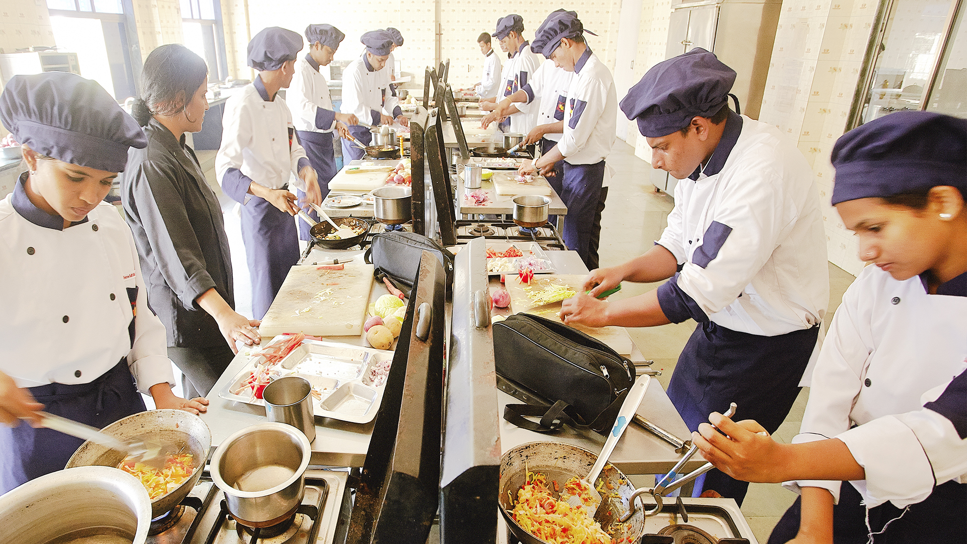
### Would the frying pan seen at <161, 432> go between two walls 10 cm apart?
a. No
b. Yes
a.

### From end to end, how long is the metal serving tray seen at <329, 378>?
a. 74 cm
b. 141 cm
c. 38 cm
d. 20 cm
c.

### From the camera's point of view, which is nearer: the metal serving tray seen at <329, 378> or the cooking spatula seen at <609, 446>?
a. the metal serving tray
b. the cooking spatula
b.

